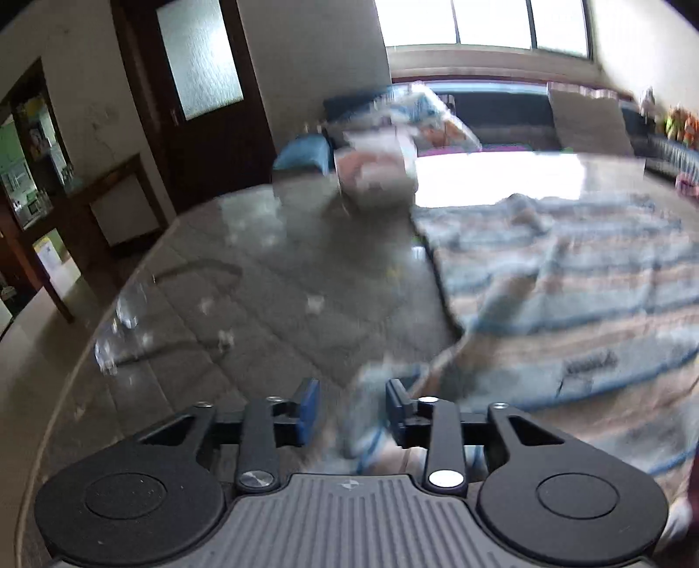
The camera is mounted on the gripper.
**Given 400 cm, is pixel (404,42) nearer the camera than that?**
yes

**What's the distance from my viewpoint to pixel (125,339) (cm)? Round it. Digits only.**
30

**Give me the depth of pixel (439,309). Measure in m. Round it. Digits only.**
0.26

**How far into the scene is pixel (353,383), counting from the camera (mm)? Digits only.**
219

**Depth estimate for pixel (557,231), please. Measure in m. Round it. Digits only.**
0.31

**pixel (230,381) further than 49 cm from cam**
no

